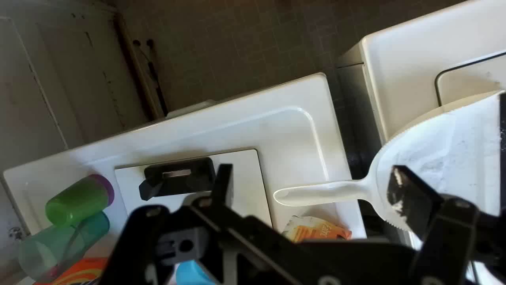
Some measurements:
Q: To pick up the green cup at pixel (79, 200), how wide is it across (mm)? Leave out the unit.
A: 70
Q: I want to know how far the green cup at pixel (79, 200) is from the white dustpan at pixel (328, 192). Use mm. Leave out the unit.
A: 455
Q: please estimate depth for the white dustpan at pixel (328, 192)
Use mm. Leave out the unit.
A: 431
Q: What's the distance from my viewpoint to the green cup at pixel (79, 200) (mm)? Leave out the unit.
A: 547
